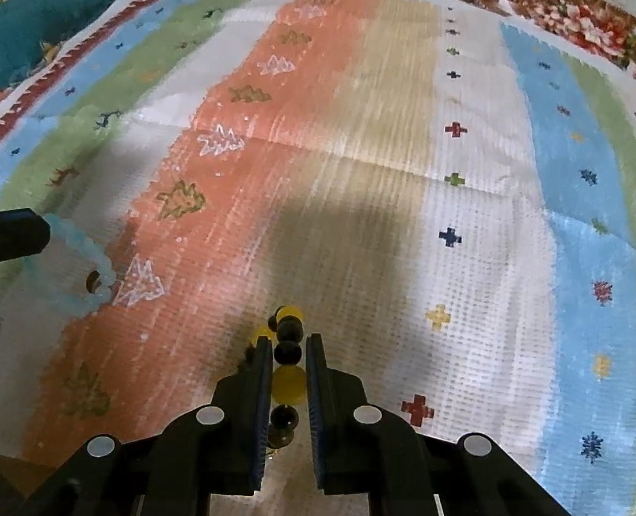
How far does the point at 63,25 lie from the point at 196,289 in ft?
2.018

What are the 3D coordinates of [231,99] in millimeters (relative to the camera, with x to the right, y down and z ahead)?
(-80, -150, 304)

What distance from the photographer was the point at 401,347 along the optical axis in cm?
19.5

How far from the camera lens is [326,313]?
0.673ft

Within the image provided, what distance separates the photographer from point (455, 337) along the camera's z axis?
0.646 ft

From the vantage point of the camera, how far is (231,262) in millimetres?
220

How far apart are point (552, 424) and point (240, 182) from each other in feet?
0.887

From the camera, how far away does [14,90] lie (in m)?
0.365

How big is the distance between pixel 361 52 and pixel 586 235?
298 millimetres

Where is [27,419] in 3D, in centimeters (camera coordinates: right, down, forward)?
(-19.2, 10.9, 15.8)

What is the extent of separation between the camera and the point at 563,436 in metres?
0.161

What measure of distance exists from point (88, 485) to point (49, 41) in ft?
2.233

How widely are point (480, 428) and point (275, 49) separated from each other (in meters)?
0.406

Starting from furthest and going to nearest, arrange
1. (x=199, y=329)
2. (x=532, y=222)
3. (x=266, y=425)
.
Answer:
(x=532, y=222) → (x=199, y=329) → (x=266, y=425)

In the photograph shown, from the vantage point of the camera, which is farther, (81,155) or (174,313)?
(81,155)

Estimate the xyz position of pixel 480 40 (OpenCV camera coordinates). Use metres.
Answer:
(0.230, -0.299, 0.384)

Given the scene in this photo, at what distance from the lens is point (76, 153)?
0.908 feet

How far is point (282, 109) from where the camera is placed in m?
0.296

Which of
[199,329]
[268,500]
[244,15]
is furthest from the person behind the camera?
[244,15]

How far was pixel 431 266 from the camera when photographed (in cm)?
21.9

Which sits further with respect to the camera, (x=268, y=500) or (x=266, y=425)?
(x=268, y=500)

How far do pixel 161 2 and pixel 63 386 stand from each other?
2.091ft

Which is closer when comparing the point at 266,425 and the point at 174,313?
the point at 266,425
